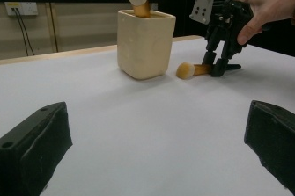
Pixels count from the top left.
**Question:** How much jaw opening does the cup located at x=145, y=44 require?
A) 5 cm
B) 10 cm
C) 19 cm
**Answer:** B

